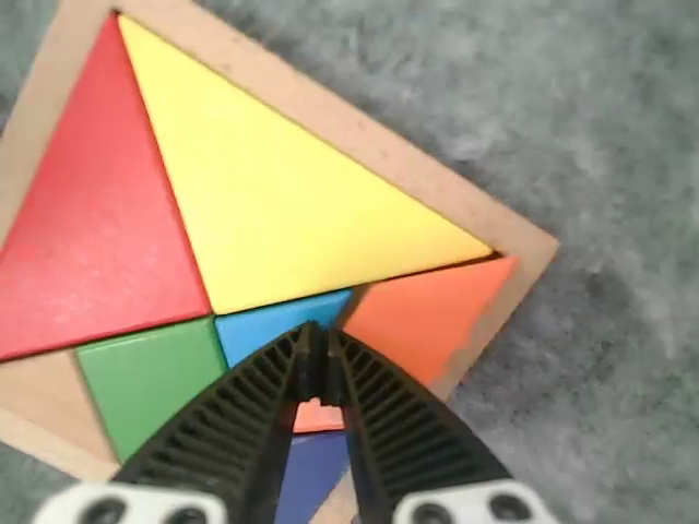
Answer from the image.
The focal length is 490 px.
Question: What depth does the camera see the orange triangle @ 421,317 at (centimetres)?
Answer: About 12.3 centimetres.

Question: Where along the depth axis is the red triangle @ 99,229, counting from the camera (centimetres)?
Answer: About 12.0 centimetres.

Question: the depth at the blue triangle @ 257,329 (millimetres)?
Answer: About 127 millimetres.

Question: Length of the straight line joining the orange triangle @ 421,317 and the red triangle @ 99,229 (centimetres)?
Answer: About 8.1 centimetres.

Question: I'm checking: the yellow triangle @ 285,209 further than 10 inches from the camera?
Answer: Nope.

